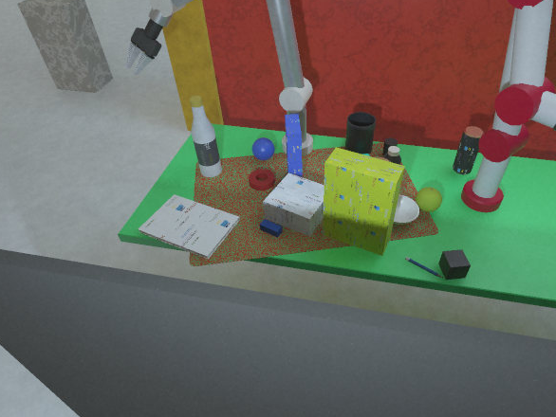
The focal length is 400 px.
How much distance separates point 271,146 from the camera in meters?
1.151

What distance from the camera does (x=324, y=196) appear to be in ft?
2.861

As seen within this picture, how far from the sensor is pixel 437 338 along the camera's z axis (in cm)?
41.3

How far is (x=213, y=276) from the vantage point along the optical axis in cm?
171.1

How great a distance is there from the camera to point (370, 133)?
112.6 centimetres

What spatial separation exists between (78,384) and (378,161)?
72.8 centimetres

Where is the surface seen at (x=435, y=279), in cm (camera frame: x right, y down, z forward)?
(34.8, 15.6, 85.3)

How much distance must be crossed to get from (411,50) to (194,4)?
3.968ft

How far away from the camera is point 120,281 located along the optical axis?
0.493 meters

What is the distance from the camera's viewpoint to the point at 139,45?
1.215m

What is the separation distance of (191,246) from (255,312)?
20.35 inches

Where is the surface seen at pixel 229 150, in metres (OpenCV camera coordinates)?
(-0.147, -0.179, 1.235)

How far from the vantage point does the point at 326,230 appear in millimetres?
945

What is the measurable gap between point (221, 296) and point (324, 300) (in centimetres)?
117.8

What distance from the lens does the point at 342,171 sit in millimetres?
799

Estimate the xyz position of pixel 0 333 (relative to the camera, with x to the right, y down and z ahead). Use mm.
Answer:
(-453, 204, 705)

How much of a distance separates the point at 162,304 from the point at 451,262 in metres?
0.604
